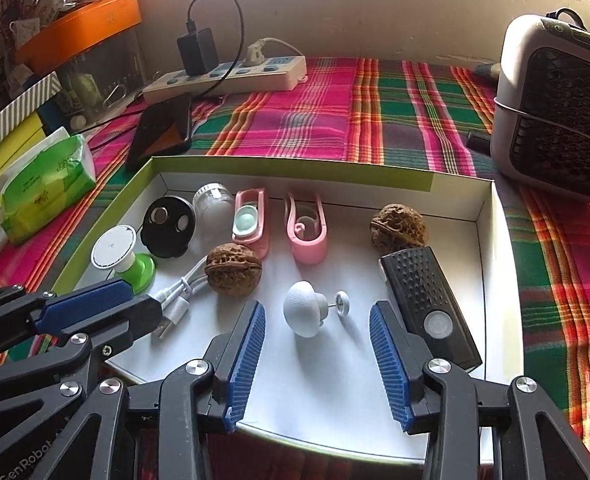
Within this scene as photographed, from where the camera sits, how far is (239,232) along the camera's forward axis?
0.535 feet

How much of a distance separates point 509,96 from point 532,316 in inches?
5.59

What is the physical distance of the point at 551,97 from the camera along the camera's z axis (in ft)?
0.408

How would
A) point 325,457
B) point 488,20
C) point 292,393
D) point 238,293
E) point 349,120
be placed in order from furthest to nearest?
point 488,20
point 349,120
point 238,293
point 292,393
point 325,457

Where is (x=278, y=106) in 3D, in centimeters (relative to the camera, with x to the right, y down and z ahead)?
(-2.0, -14.7, 31.2)

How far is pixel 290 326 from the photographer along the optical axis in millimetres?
136

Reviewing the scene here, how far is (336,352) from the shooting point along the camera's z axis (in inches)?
5.32

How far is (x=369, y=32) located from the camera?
390 mm

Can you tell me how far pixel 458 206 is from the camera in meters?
0.164

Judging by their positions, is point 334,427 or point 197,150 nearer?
point 334,427

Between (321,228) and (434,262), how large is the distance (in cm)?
6.3

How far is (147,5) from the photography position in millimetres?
404

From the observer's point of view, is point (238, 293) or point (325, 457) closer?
point (325, 457)

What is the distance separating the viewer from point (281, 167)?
0.185 m

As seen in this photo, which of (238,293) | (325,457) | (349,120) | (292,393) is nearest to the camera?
(325,457)

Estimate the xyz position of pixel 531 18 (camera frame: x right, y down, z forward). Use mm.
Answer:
(148, -141, 106)

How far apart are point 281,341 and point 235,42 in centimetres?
51.9

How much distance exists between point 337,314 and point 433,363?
74 mm

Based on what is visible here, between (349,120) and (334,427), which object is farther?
(349,120)

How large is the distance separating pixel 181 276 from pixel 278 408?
3.87 inches

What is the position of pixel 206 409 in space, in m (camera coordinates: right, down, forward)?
(-0.024, 0.045, 0.068)

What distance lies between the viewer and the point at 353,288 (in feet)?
0.508

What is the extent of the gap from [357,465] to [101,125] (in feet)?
1.793
